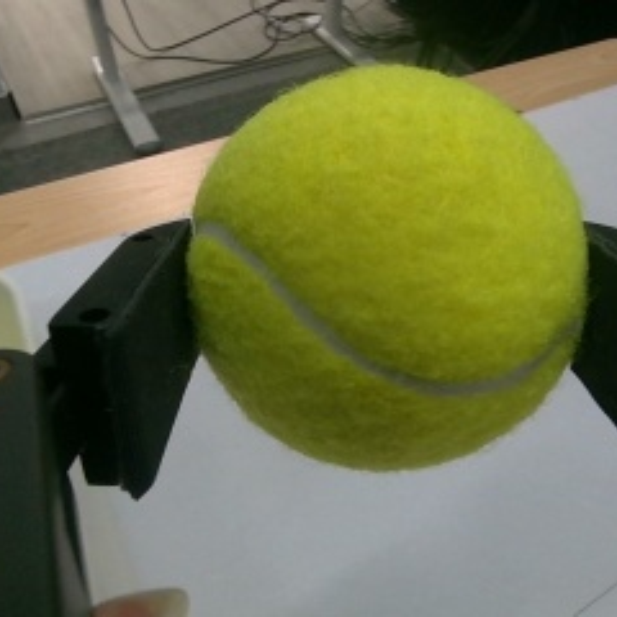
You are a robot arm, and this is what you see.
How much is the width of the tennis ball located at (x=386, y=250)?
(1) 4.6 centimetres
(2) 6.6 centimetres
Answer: (2) 6.6 centimetres
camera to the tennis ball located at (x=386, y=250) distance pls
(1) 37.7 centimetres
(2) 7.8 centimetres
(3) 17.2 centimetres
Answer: (2) 7.8 centimetres
